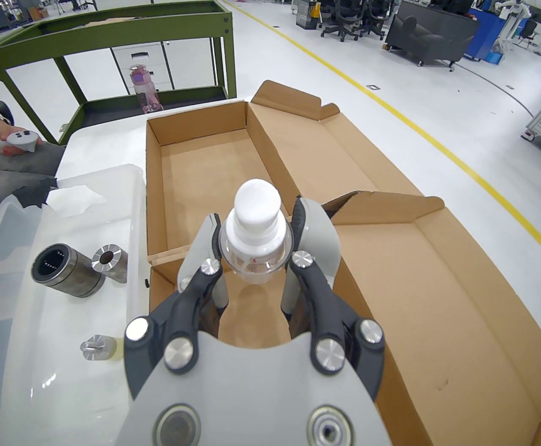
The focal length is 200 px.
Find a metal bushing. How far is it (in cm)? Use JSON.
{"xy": [61, 268], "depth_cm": 22.6}
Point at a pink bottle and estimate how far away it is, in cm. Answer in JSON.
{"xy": [145, 90], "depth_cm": 72.4}
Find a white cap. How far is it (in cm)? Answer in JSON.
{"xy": [256, 225], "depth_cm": 8.2}
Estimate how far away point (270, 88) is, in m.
0.432
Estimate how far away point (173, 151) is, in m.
0.441
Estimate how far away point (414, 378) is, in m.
0.171
